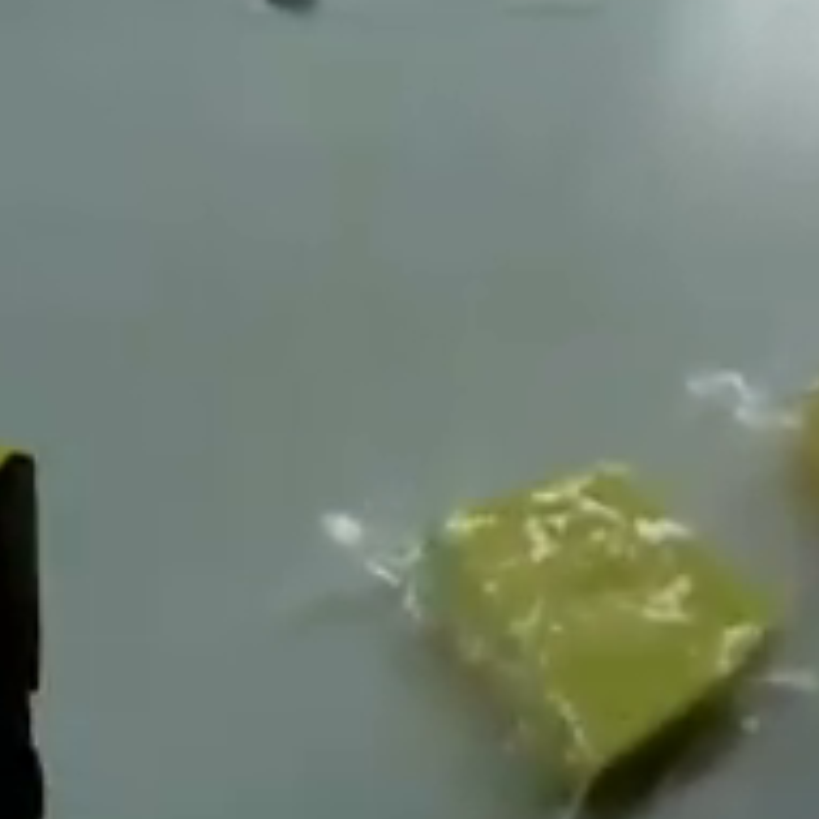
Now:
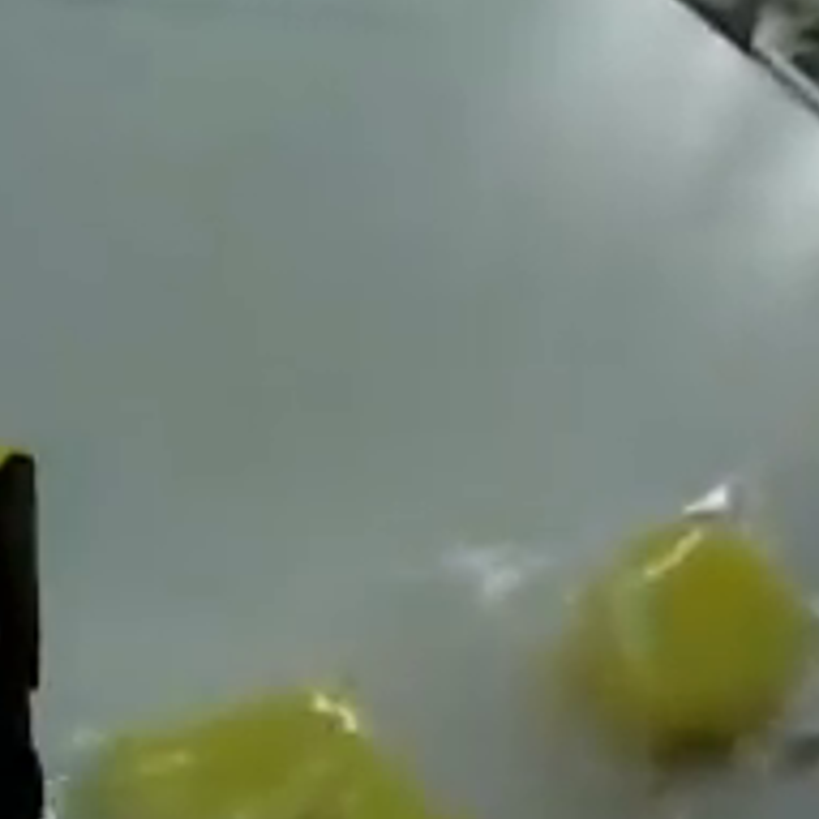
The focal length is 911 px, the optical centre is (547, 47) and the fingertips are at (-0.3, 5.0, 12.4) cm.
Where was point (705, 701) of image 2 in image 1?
out of view
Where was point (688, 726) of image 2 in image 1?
out of view
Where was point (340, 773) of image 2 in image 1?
[639, 522]
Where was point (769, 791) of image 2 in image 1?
out of view
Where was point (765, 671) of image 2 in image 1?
out of view
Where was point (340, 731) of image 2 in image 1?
[631, 491]
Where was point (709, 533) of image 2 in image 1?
out of view
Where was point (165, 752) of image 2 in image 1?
[493, 516]
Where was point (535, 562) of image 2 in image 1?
[757, 390]
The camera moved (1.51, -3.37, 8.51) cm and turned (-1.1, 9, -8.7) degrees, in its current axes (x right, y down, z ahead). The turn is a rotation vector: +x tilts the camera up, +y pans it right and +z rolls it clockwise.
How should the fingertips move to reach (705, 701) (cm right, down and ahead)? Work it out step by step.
In image 1: out of view, so can't triangulate
Estimated depth ≈ 22.5 cm
Right of the camera ≈ 4.9 cm
Down from the camera ≈ 20.1 cm
From the fingertips = (right, down, depth) - fingertips = (4.9, 20.1, 22.5) - (-0.3, 5.0, 12.4) = (5.2, 15.1, 10.1) cm
Would the fingertips close on that exact spot? no
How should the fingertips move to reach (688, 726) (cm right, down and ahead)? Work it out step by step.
In image 1: out of view, so can't triangulate
Estimated depth ≈ 22.1 cm
Right of the camera ≈ 4.3 cm
Down from the camera ≈ 20.9 cm
From the fingertips = (right, down, depth) - fingertips = (4.3, 20.9, 22.1) - (-0.3, 5.0, 12.4) = (4.6, 15.9, 9.7) cm
Would the fingertips close on that exact spot? no
